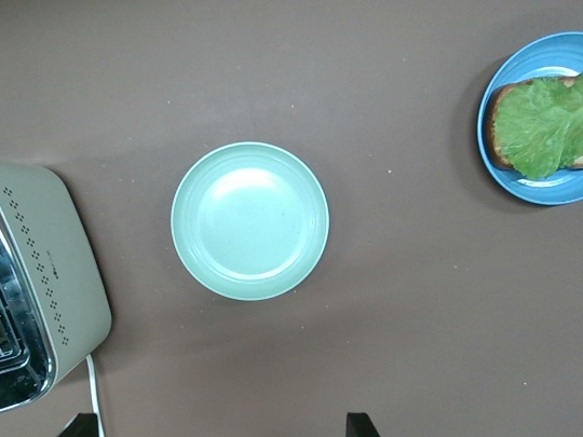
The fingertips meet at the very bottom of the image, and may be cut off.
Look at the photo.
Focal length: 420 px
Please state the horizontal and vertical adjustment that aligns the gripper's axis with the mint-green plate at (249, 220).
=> right by 0.9 cm; up by 8.4 cm
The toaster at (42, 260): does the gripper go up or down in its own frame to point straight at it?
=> up
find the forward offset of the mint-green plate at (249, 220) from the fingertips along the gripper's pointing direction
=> 38.7 cm
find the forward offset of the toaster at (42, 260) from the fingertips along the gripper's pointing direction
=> 26.3 cm
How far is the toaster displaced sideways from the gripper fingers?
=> left by 20.1 cm
